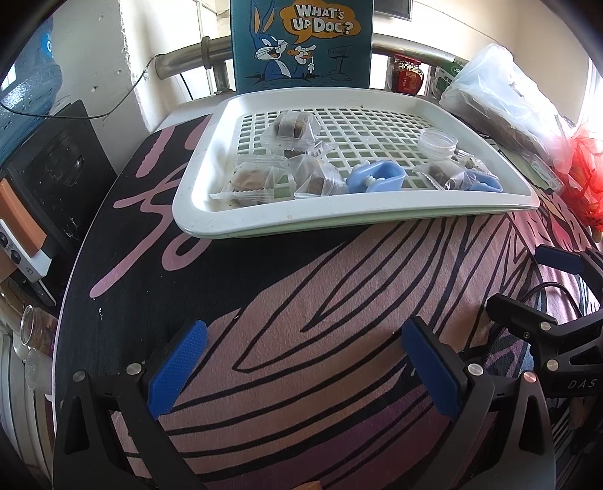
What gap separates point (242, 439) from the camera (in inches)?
3.10

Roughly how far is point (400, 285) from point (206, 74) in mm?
955

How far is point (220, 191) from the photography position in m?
0.160

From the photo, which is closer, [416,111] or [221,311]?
[221,311]

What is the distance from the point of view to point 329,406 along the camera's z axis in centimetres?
9.0

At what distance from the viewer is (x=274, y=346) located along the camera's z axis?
108mm

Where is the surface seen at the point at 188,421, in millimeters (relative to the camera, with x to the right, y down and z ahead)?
(-57, 83, 81)

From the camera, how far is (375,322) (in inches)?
4.50

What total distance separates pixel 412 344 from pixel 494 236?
5.48 inches

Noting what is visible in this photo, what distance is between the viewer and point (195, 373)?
0.097m

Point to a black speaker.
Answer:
[56,176]

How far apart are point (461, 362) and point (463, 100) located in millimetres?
484

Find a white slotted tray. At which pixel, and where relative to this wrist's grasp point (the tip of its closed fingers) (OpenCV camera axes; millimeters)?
(286, 222), offset (-7, -49, -23)

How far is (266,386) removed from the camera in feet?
0.314

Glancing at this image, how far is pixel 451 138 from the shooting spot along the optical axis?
0.185 meters

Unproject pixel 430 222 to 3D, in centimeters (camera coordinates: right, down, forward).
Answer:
(9.8, -2.4, 15.7)

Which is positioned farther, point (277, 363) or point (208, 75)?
point (208, 75)

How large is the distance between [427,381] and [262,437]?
0.251 ft

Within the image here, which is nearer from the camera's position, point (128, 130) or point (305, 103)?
point (305, 103)
